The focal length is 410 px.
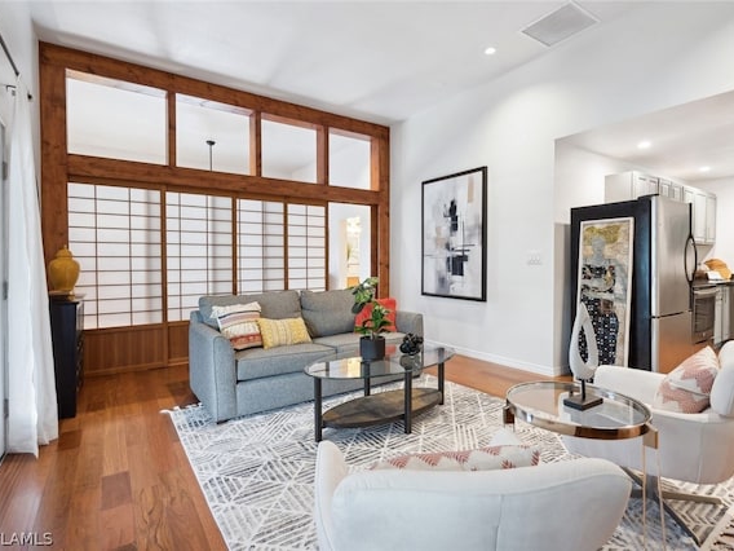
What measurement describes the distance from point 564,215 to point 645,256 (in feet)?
2.92

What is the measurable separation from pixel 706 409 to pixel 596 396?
0.43 metres

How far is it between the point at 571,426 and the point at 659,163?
188 inches

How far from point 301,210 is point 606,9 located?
399 cm

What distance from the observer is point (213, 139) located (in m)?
6.56

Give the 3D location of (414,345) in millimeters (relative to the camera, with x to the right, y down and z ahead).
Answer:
(363, 539, 3146)

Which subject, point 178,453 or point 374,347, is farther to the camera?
point 374,347

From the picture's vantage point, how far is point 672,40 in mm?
3193

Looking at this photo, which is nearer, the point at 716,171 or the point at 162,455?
the point at 162,455

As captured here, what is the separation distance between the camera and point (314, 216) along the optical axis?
234 inches

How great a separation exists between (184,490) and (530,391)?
182 centimetres

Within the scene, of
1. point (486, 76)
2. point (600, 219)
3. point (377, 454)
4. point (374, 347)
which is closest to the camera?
point (377, 454)

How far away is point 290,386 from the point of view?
3.23m

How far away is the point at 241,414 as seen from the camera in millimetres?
3048

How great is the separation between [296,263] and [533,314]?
10.7 feet

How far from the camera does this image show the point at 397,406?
2971 millimetres

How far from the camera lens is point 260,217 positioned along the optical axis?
5.55 metres

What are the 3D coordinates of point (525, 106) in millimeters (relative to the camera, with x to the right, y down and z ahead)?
(1669, -1775, 4309)

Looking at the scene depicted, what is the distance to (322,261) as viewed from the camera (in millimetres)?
6182

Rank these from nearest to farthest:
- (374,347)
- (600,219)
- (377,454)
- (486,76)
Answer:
(377,454), (374,347), (600,219), (486,76)

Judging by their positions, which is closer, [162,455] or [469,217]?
[162,455]

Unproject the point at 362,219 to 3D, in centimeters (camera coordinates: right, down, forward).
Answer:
(-7, -93, 684)

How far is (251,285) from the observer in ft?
18.3
